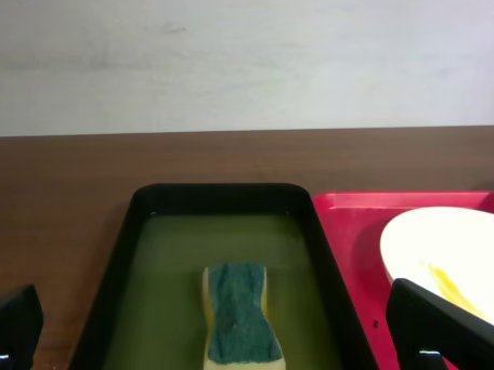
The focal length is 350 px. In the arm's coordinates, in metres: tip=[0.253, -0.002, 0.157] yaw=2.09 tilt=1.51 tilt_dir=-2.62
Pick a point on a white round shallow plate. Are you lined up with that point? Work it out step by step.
White round shallow plate: pixel (473, 255)
Going straight down, the gripper lands: below the picture
Offset right in the picture ≈ 0.250 m
Offset up in the picture ≈ 0.191 m
Picture right, in the arm's axes = (cos(yaw), sin(yaw)) = (cos(2.09), sin(2.09)) = (-0.496, 0.868)
Picture up, in the arm's axes = (-sin(yaw), cos(yaw)) = (-0.868, -0.496)
Move = offset right * picture right + offset up * picture up = 0.250 * (-0.496, 0.868) + 0.191 * (-0.868, -0.496) = (-0.290, 0.122) m
Goal = tip + move = (0.253, -0.002) + (-0.290, 0.122) = (-0.037, 0.120) m
Distance to move = sqrt((-0.290)^2 + 0.122^2) = 0.315 m
Lined up (within 0.02 m)? 0.315 >= 0.02, so no
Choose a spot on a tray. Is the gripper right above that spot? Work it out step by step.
Tray: pixel (356, 213)
Going straight down, the gripper lands: below the picture
Offset right in the picture ≈ 0.159 m
Offset up in the picture ≈ 0.263 m
Picture right, in the arm's axes = (cos(yaw), sin(yaw)) = (cos(2.09), sin(2.09)) = (-0.496, 0.868)
Picture up, in the arm's axes = (-sin(yaw), cos(yaw)) = (-0.868, -0.496)
Move = offset right * picture right + offset up * picture up = 0.159 * (-0.496, 0.868) + 0.263 * (-0.868, -0.496) = (-0.307, 0.008) m
Goal = tip + move = (0.253, -0.002) + (-0.307, 0.008) = (-0.054, 0.006) m
Distance to move = sqrt((-0.307)^2 + 0.008^2) = 0.307 m
Lined up (within 0.02 m)? 0.307 >= 0.02, so no
